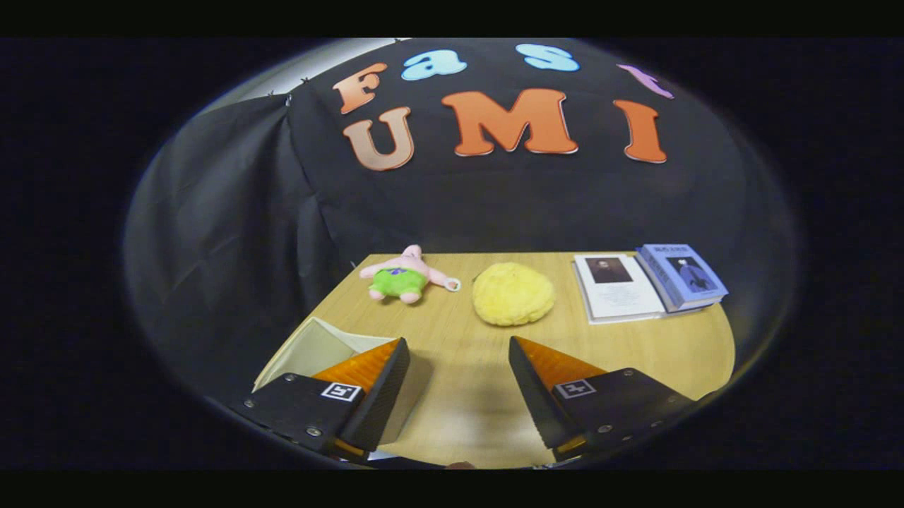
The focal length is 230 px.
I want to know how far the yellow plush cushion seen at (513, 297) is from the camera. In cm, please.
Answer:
38.9 cm
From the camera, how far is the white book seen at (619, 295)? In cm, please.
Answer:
41.1 cm
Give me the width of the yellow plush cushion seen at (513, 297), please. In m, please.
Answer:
0.152 m
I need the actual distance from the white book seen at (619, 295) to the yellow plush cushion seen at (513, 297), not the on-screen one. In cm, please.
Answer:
25.7 cm
